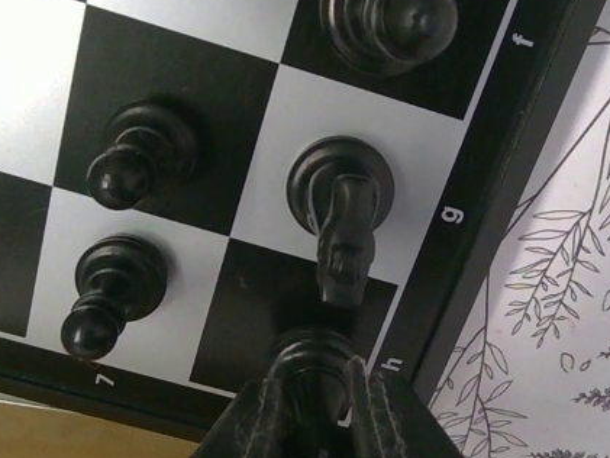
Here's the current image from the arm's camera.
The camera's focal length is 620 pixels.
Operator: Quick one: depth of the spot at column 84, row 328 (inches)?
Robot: 3.7 inches.
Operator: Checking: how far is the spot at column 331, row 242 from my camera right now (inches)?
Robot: 3.2 inches.
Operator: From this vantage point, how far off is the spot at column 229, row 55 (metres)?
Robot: 0.098 metres.
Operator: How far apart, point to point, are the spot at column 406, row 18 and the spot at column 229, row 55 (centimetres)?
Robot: 4.1 centimetres.
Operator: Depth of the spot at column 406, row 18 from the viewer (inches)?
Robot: 2.5 inches.
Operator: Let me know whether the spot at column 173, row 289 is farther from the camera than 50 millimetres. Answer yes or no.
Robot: Yes.
